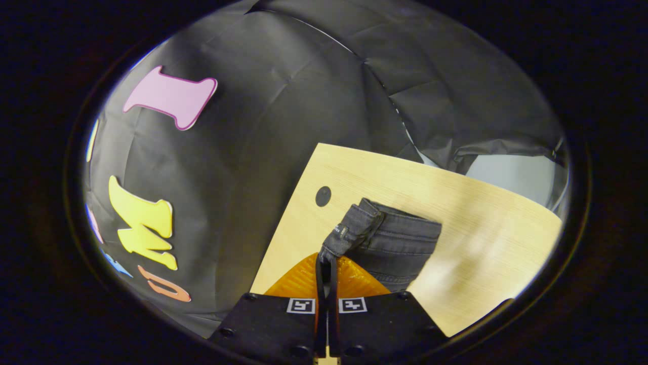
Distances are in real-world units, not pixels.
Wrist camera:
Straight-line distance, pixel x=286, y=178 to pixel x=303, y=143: 15 cm.
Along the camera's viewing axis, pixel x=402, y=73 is 46 cm out.
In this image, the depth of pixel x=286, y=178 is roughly 56 cm.
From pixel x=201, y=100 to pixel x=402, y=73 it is 73 cm.
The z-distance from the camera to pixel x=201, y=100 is 30 cm.
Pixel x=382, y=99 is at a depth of 59 cm.
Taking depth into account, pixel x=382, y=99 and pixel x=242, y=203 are 74 cm apart.
